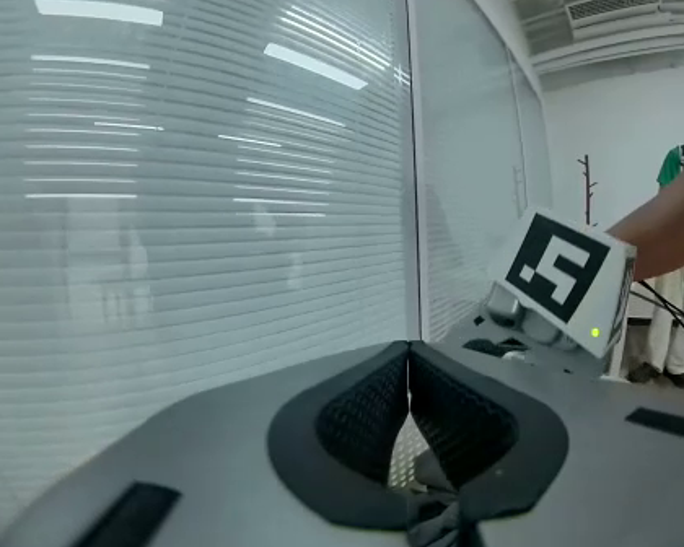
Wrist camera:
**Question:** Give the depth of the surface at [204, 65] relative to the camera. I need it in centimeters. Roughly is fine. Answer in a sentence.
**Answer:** As far as I can tell, the surface at [204, 65] is 29 centimetres from the camera.

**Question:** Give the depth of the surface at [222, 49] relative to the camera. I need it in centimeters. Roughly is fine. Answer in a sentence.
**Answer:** As far as I can tell, the surface at [222, 49] is 30 centimetres from the camera.

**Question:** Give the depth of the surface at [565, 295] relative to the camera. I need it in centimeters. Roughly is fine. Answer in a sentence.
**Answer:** As far as I can tell, the surface at [565, 295] is 11 centimetres from the camera.

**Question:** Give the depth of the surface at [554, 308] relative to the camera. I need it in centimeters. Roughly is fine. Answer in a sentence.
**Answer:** As far as I can tell, the surface at [554, 308] is 12 centimetres from the camera.

